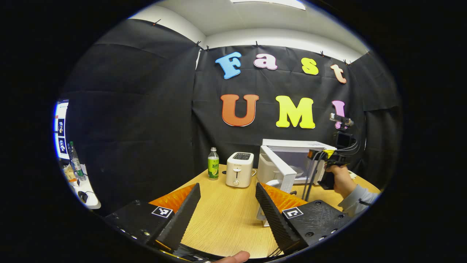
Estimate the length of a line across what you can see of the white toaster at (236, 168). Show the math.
True size ≈ 11.6 cm
Opposite edges: (226, 168), (251, 170)
Size in the image = √((251 - 226)² + (170 - 168)²) = 25 px
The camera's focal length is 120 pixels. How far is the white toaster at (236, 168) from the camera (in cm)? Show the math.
Distance = focal length × true size / size in the image = 120 × 11.6 / 25 = 55.7 cm
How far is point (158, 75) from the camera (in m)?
0.60
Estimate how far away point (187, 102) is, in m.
0.85
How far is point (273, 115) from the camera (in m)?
0.86
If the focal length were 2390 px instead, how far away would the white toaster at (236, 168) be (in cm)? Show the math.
Distance = focal length × true size / size in the image = 2390 × 11.6 / 25 = 1109.0 cm
